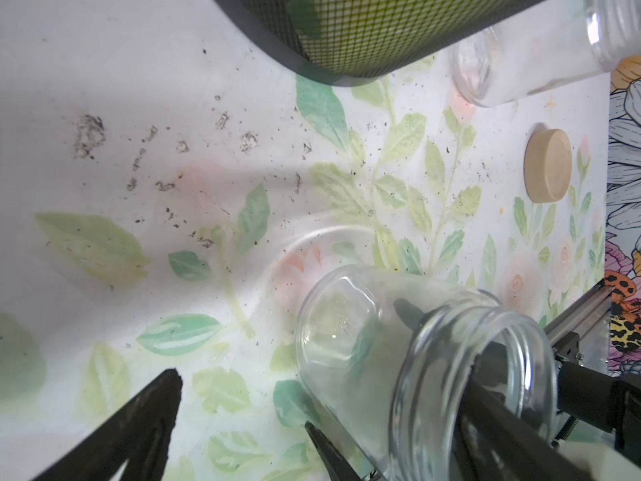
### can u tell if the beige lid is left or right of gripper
right

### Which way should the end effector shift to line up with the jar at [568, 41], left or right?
right

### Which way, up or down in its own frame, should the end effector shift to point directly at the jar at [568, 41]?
up

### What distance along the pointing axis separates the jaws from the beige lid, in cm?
~25.4cm

